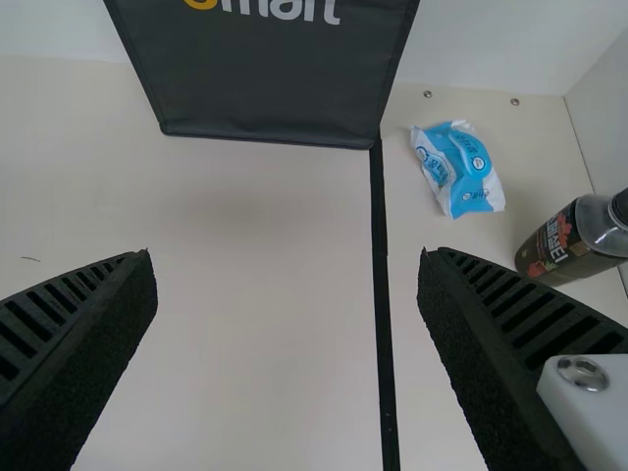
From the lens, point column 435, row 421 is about 39.7 cm away.
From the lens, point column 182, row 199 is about 48.4 cm away.
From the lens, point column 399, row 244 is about 47.9 cm away.
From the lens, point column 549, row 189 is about 53.3 cm away.
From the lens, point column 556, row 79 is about 58.1 cm away.
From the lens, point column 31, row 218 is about 46.0 cm away.
